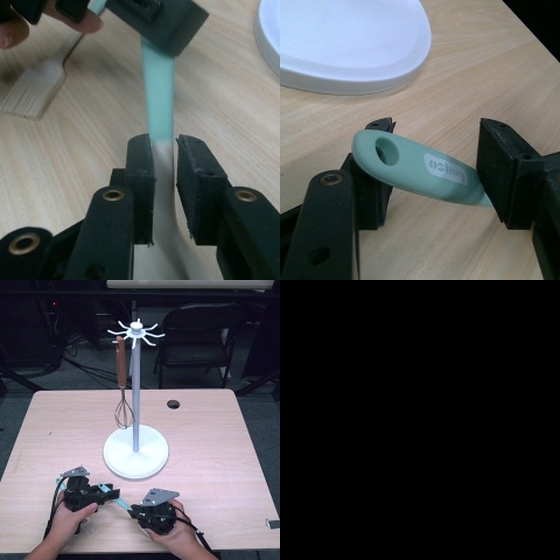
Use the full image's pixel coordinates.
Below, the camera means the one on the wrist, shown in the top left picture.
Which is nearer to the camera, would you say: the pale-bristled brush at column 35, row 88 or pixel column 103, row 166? Pixel column 103, row 166.
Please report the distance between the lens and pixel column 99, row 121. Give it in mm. 164 mm.
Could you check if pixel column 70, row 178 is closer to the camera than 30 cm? Yes.
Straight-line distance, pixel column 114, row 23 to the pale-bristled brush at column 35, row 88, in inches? 3.8 in.
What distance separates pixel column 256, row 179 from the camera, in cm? 13.1 cm.
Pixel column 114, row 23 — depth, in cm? 22.7 cm.
